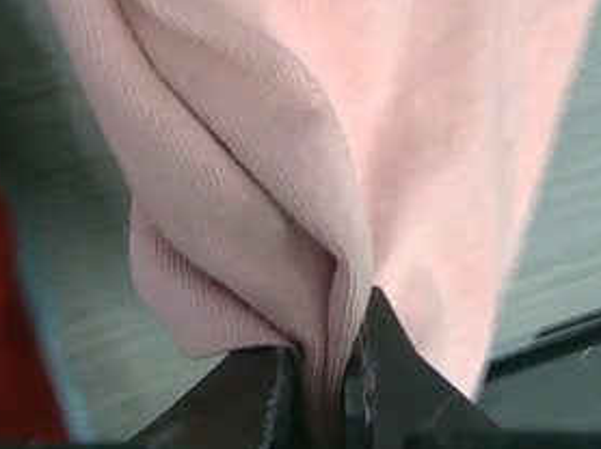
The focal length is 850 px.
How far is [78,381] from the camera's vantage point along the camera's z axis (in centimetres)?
31.2

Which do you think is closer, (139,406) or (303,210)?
(303,210)

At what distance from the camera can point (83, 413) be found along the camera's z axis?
1.046ft

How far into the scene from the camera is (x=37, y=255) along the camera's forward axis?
0.923 feet

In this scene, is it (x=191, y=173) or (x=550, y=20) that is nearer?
(x=191, y=173)

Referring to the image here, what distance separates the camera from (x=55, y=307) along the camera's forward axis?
0.293 m

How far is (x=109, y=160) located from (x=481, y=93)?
0.133 metres

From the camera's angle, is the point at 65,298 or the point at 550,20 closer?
the point at 550,20

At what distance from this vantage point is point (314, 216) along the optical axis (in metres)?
0.111

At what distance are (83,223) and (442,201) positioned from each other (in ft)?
0.464

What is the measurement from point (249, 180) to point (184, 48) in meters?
0.019

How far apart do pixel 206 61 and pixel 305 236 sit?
2.7 centimetres

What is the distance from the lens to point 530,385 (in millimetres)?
380

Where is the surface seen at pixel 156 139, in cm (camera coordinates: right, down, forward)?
(-1.8, -1.1, 10.7)

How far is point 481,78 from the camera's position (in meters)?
0.184

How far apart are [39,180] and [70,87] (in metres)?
0.032

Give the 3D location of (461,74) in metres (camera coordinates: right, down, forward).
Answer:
(0.035, -0.032, 0.180)

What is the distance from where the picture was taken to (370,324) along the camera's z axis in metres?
0.119

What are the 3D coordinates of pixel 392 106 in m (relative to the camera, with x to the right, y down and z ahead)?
(0.019, -0.024, 0.169)

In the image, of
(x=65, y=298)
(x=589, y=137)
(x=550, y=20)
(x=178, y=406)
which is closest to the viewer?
(x=178, y=406)

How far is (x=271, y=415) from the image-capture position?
0.087 m

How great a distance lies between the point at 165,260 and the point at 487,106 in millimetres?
97

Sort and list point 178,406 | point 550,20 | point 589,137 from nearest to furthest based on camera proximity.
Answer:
point 178,406
point 550,20
point 589,137
